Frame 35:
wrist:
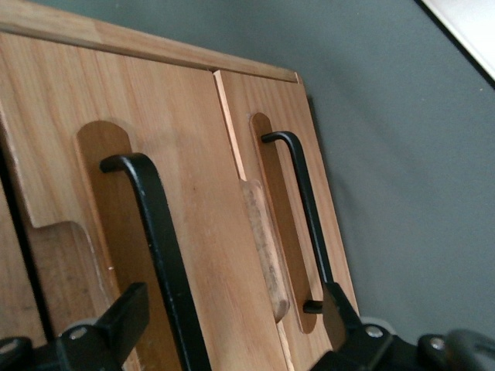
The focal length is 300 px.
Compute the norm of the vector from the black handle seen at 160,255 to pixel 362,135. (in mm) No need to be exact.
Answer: 289 millimetres
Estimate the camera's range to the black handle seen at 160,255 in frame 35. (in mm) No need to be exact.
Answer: 125 millimetres
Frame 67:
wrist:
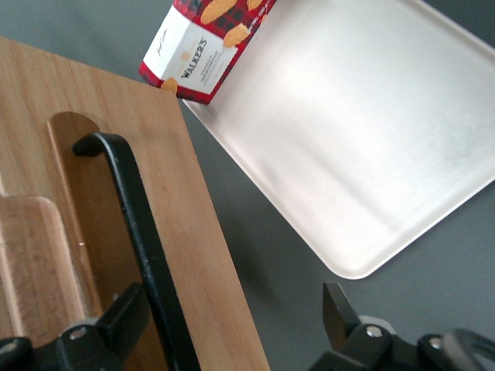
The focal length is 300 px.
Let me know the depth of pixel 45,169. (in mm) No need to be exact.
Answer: 156 millimetres
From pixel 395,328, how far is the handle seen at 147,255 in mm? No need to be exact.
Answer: 317 millimetres
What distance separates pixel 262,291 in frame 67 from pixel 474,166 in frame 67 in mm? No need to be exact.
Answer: 295 millimetres
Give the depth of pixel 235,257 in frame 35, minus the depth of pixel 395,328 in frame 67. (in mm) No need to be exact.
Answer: -123 millimetres
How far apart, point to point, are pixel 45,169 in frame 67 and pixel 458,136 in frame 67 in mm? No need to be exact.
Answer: 347 millimetres
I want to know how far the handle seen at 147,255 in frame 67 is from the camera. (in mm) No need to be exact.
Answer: 144 millimetres
